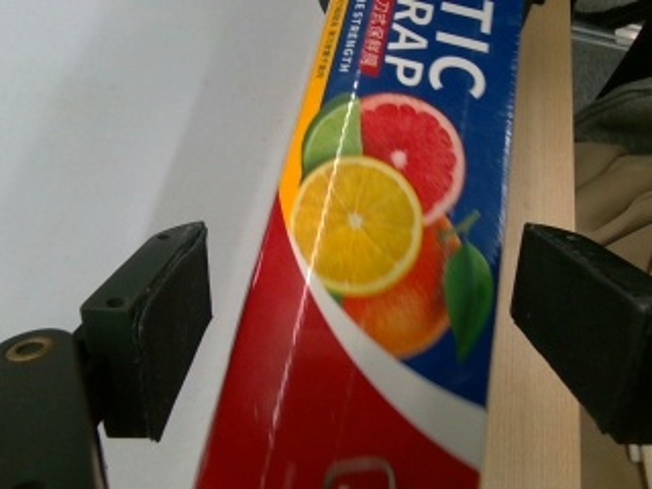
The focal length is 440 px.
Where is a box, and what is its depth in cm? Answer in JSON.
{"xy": [351, 408], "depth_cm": 8.6}
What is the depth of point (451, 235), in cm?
9.7
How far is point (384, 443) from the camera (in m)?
0.084
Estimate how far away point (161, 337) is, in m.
0.074
